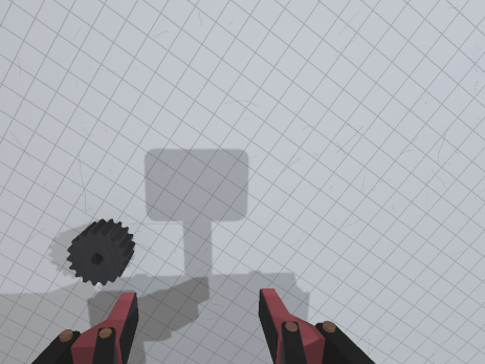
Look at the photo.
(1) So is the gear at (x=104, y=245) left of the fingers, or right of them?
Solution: left
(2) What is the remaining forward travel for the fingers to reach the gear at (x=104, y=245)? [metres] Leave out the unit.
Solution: 0.014
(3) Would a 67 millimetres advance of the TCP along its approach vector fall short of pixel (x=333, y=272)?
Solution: Nope
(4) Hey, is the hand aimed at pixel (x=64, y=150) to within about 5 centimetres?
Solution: Nope
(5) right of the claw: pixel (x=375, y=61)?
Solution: Yep
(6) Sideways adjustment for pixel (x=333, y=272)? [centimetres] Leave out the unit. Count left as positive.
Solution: -8.5
